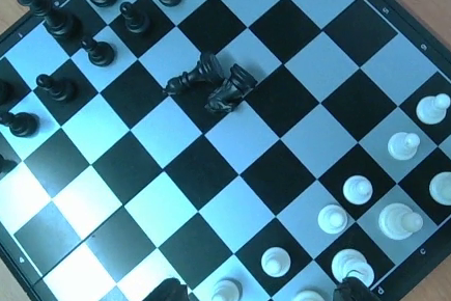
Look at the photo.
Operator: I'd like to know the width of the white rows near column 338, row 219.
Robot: 1.6 cm
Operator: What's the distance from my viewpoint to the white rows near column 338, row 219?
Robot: 22.1 cm
